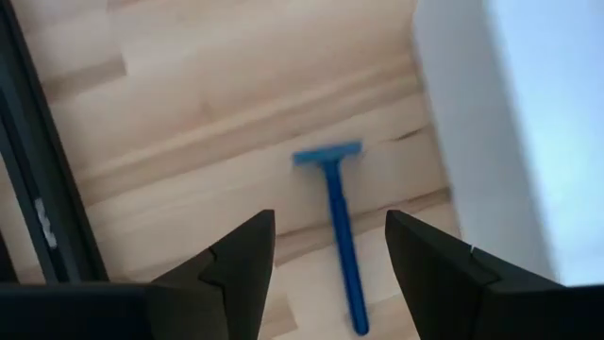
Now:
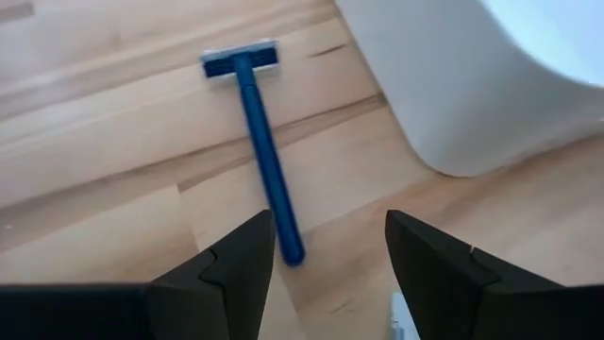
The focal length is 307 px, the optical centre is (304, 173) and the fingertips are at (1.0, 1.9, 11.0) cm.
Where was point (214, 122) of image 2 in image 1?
[301, 206]
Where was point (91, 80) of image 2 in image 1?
[191, 155]
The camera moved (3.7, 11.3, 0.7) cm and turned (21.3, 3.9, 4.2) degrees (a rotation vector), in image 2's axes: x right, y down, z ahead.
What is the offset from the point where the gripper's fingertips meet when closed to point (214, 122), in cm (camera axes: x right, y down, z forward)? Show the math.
In image 1: (301, 206)
Lens distortion: small
Corrected for the turn = (301, 206) rotated by (-21.3, -3.9, -4.2) degrees = (285, 334)
Shift in y = 334 - 122 = 212 px
Pixels from centre = 334 - 173 = 161 px
Depth = (focal length × move down - pixels from centre × move ahead) / shift = (307 × 11.3 - 161 × 0.7) / 212 = (3469.1 - 112.7) / 212 = 3356.4 / 212 = 15.8 cm
Right of the camera = (x - centre x) × depth / focal length = (214 - 304) × 15.8 / 307 = -4.6 cm
Down from the camera = (y - centre y) × depth / focal length = (122 - 173) × 15.8 / 307 = -2.6 cm
Offset = (right, down, depth) - fingertips = (-4.6, -2.6, 15.8) - (1.0, 1.9, 11.0) = (-5.6, -4.5, 4.8) cm
Would closing now pinch that exact spot? no
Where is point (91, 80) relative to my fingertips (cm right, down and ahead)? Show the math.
In image 1: (191, 155)
Lens distortion: small
Corrected for the turn = (191, 155) rotated by (-21.3, -3.9, -4.2) degrees = (163, 284)
Shift in y = 284 - 80 = 204 px
Pixels from centre = 284 - 173 = 111 px
Depth = (focal length × move down - pixels from centre × move ahead) / shift = (307 × 11.3 - 111 × 0.7) / 204 = (3469.1 - 77.7) / 204 = 3391.4 / 204 = 16.6 cm
Right of the camera ≈ -11.7 cm
Down from the camera ≈ -5.1 cm
Offset = (right, down, depth) - fingertips = (-11.7, -5.1, 16.6) - (1.0, 1.9, 11.0) = (-12.7, -7.0, 5.6) cm
Would closing now pinch that exact spot? no
